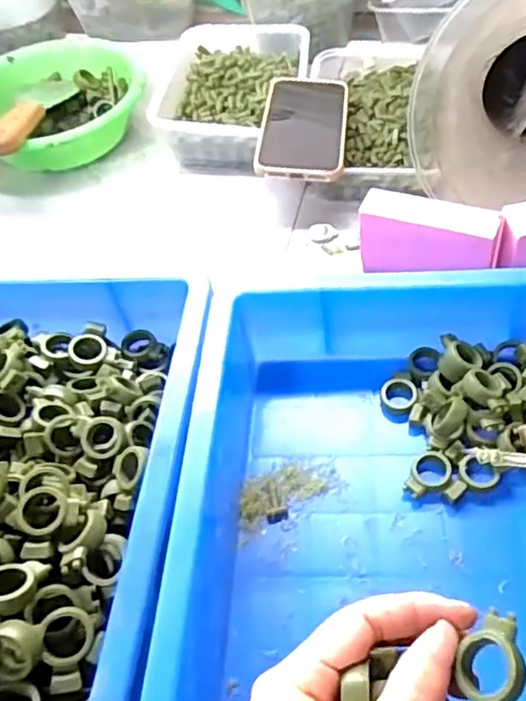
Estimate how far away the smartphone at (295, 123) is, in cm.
59.4
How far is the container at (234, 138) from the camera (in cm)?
69.8
